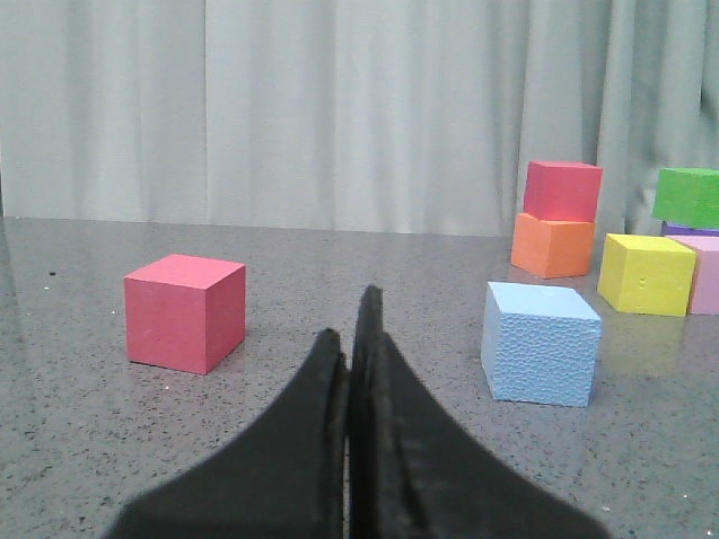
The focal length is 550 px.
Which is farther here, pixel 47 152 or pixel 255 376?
pixel 47 152

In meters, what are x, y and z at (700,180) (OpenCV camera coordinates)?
(0.368, -0.096, 0.598)

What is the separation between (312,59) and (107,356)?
492mm

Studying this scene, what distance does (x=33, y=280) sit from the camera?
53.9 centimetres

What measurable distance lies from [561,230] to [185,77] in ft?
1.704

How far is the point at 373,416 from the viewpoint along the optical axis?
89 millimetres

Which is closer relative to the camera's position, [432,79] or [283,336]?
[283,336]

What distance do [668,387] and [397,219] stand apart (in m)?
0.462

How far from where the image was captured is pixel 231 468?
6.8cm

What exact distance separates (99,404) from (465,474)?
1.042 ft

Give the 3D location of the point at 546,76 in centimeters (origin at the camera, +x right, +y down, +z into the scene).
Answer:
(24.6, -25.5, 72.2)

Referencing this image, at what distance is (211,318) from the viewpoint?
368 millimetres

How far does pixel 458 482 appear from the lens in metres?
0.067

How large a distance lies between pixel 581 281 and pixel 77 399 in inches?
19.58

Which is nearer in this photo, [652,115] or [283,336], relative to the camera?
[283,336]

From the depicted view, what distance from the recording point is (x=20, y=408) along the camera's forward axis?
32.6 centimetres

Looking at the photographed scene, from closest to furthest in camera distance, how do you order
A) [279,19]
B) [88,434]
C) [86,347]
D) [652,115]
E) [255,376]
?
[88,434]
[255,376]
[86,347]
[279,19]
[652,115]

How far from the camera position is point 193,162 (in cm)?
77.0

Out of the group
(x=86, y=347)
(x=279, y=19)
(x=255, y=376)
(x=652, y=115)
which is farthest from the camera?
(x=652, y=115)

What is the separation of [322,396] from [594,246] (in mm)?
747

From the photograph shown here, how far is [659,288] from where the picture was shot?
0.510 metres

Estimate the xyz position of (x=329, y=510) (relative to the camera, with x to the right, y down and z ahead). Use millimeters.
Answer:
(-3, 26, 63)

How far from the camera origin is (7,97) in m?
0.749
